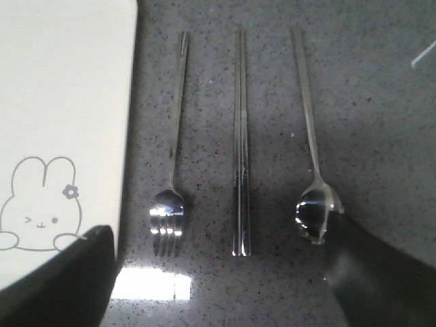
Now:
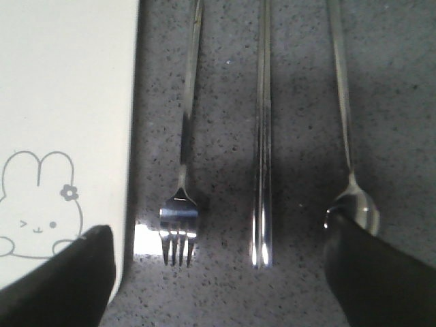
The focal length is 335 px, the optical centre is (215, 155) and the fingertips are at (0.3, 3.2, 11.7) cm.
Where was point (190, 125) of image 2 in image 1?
[178, 132]
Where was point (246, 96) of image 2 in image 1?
[226, 109]
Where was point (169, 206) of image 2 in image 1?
[159, 202]
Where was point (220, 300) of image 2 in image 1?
[204, 287]
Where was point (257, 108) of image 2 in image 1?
[235, 118]
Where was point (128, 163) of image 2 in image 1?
[123, 165]
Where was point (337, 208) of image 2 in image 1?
[307, 202]
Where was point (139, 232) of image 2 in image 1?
[132, 226]
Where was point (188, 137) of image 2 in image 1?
[176, 142]
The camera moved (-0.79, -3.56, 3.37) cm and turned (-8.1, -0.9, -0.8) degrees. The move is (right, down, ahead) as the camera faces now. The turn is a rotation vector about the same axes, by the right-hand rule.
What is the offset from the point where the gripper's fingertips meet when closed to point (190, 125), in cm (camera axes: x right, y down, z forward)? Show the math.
Match in image 1: (178, 132)
Lens distortion: small
Corrected for the turn = (178, 132) rotated by (8.1, 0.9, 0.8) degrees = (183, 83)
Parallax in y = 83 − 125 = -42 px
Pixels from centre = 83 − 155 = -72 px
Depth = (focal length × move down − pixels from centre × move ahead) / parallax = (335 × (-3.56) − (-72) × 3.37) / (-42) = (-1192.6 − (-242.64)) / (-42) = -949.96 / (-42) = 22.6 cm
Right of the camera = (x − centre x) × depth / focal length = (190 − 215) × 22.6 / 335 = -1.7 cm
Down from the camera = (y − centre y) × depth / focal length = (125 − 155) × 22.6 / 335 = -2.0 cm
From the fingertips = (right, down, depth) − fingertips = (-1.7, -2.0, 22.6) − (0.3, 3.2, 11.7) = (-2.0, -5.2, 10.9) cm
Between the fingers? no
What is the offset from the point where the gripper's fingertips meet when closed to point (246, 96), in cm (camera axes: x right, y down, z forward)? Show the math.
Match in image 1: (226, 109)
Lens distortion: small
Corrected for the turn = (226, 109) rotated by (8.1, 0.9, 0.8) degrees = (233, 60)
Parallax in y = 60 − 96 = -36 px
Pixels from centre = 60 − 155 = -95 px
Depth = (focal length × move down − pixels from centre × move ahead) / parallax = (335 × (-3.56) − (-95) × 3.37) / (-36) = (-1192.6 − (-320.15)) / (-36) = -872.45 / (-36) = 24.2 cm
Right of the camera = (x − centre x) × depth / focal length = (246 − 215) × 24.2 / 335 = 2.2 cm
Down from the camera = (y − centre y) × depth / focal length = (96 − 155) × 24.2 / 335 = -4.3 cm
From the fingertips = (right, down, depth) − fingertips = (2.2, -4.3, 24.2) − (0.3, 3.2, 11.7) = (1.9, -7.5, 12.5) cm
Between the fingers? no
